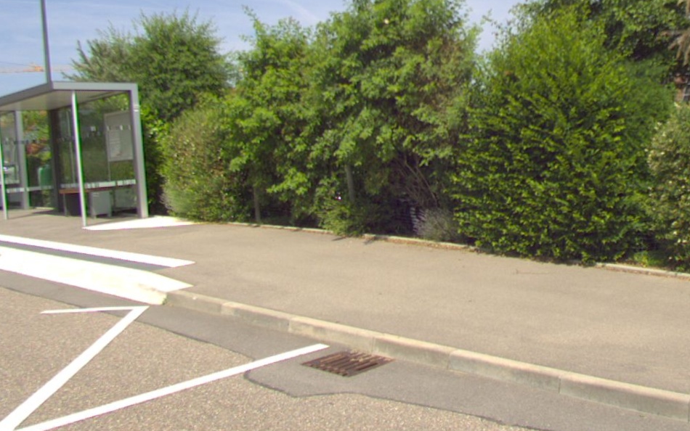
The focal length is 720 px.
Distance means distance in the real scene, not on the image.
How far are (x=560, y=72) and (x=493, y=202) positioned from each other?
5.72 feet

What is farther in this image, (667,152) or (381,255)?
(381,255)

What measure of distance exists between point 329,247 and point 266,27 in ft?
13.7

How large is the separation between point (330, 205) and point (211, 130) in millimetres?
3166

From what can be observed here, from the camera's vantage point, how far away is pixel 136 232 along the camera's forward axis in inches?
503

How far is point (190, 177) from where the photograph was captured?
45.3ft

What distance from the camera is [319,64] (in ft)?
34.6

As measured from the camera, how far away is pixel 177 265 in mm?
8965

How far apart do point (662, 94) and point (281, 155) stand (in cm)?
586

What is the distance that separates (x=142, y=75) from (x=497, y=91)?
10285 mm

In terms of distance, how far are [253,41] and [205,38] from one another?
5.89m

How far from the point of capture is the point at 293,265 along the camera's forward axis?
8555 mm

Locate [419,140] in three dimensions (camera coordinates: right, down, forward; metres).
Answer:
(0.97, -0.94, 9.30)

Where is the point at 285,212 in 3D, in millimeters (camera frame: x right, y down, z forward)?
(-1024, -72, 13001)

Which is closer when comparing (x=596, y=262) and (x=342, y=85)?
(x=596, y=262)

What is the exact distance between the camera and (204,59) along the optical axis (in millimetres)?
16774

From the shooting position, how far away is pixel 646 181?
7.88m

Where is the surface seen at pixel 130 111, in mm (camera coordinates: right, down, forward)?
(-4337, -2093, 15310)

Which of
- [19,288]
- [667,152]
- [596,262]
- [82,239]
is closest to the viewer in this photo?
[667,152]

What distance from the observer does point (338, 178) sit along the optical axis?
1154 cm

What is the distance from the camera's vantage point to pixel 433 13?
9018 mm

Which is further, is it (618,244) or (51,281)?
(51,281)

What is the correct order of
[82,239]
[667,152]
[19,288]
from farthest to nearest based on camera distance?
1. [82,239]
2. [19,288]
3. [667,152]
